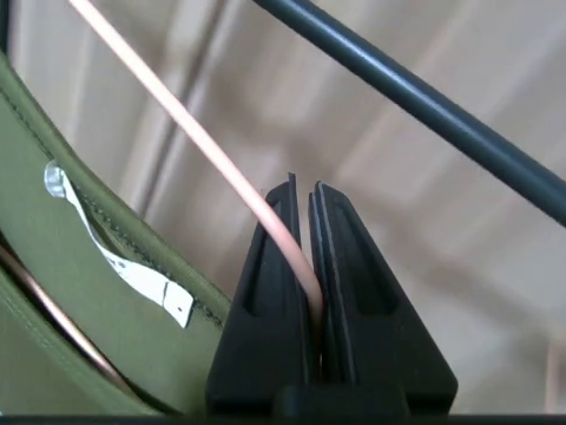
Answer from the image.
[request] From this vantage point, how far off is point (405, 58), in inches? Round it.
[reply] Approximately 17 inches.
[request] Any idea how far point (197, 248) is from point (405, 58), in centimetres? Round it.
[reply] Approximately 51 centimetres.
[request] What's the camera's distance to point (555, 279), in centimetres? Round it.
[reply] Approximately 51 centimetres.
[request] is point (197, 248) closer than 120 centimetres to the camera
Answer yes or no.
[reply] Yes.
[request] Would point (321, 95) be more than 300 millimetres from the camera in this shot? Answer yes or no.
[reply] Yes.
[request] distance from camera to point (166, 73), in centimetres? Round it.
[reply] Approximately 56 centimetres.
